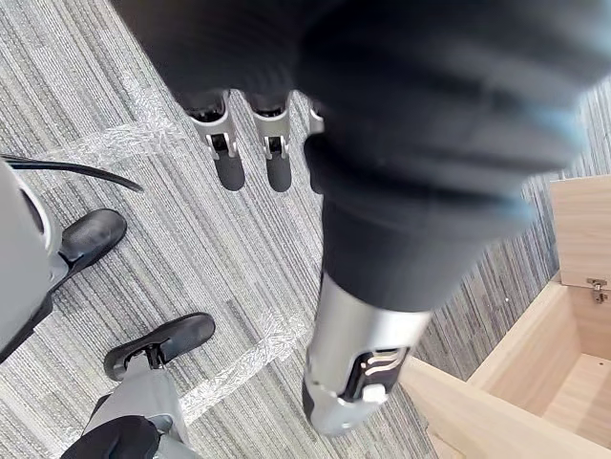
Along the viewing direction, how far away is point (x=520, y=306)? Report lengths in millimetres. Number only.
1223
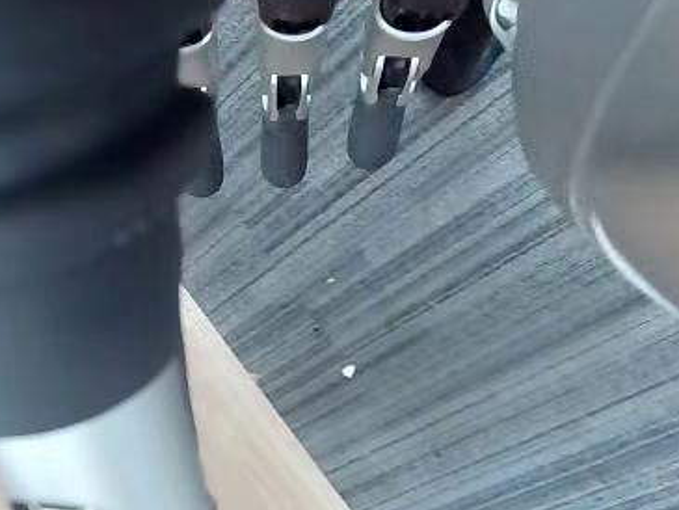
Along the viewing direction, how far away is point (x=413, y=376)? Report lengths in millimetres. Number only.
661
